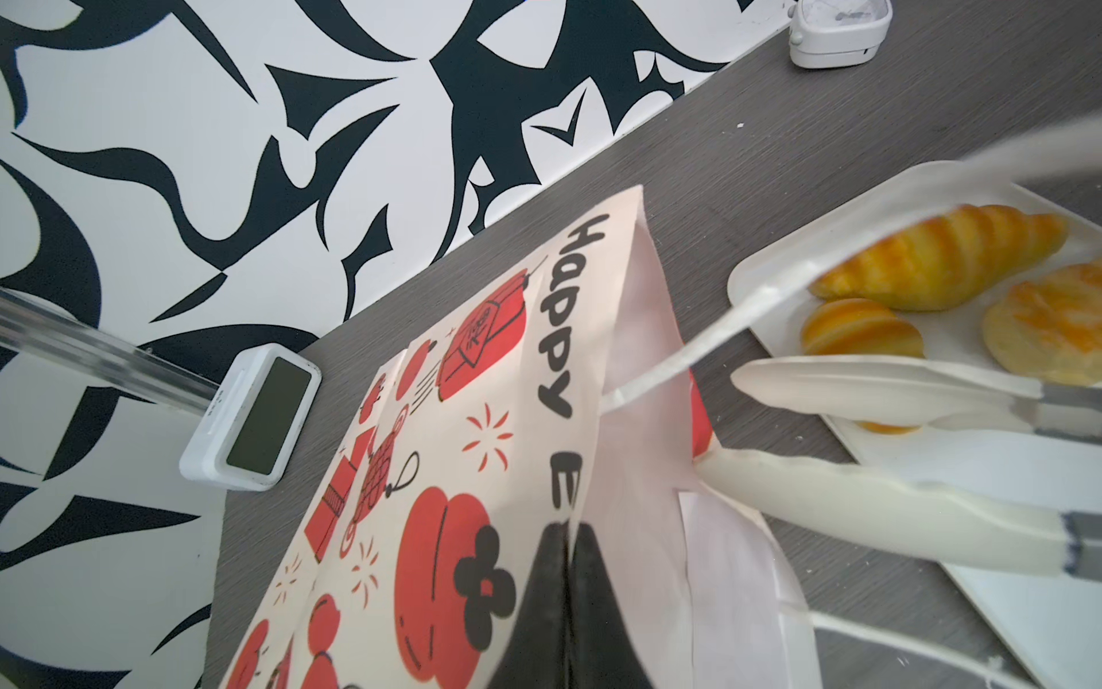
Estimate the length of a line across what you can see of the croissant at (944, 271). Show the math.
True size ≈ 5.7 cm
Edges: (923, 222), (959, 304)
Apparent size = sqrt((959 - 923)^2 + (304 - 222)^2) = 90 px
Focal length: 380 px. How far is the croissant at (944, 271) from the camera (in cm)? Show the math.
Distance = focal length * true size / apparent size = 380 * 5.7 / 90 = 24.1 cm
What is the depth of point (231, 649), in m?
0.34
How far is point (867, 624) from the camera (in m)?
0.21
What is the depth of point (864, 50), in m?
0.42
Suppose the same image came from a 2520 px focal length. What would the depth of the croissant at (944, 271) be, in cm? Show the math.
Distance = focal length * true size / apparent size = 2520 * 5.7 / 90 = 159.6 cm
